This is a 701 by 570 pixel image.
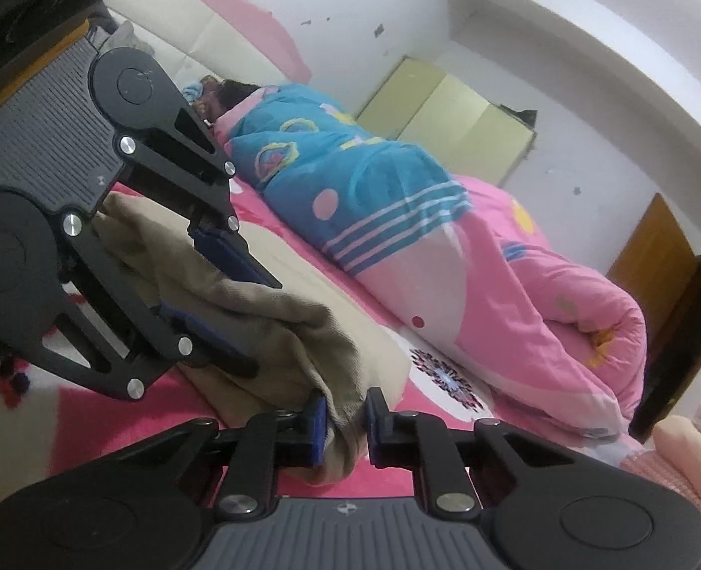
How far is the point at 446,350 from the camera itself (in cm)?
58.6

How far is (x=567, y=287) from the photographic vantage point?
0.652m

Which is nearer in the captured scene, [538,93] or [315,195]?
[315,195]

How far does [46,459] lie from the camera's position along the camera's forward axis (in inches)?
3.82

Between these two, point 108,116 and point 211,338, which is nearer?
point 108,116

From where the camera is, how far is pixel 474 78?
275.3cm

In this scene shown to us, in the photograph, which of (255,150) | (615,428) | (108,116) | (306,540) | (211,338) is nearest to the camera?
(306,540)

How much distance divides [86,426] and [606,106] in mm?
3451

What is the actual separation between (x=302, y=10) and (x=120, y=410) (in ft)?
6.554

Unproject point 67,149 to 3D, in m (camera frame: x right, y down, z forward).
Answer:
(-0.092, -0.046, 0.089)

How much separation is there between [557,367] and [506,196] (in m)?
0.556

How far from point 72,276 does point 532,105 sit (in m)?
3.342

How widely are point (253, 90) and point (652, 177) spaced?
2.992 m

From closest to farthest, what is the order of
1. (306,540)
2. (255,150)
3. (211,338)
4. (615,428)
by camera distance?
1. (306,540)
2. (211,338)
3. (615,428)
4. (255,150)

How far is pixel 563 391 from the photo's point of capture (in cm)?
52.3

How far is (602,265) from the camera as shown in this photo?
2.474m

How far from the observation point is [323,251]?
684 millimetres

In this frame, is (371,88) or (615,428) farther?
(371,88)

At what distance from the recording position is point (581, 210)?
2.561 m

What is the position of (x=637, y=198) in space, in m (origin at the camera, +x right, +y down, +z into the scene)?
(2.329, -0.743, 2.303)

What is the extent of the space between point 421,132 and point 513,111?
71.9 cm

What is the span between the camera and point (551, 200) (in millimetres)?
2658

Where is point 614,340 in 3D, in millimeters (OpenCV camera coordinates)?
(516, 101, 588)
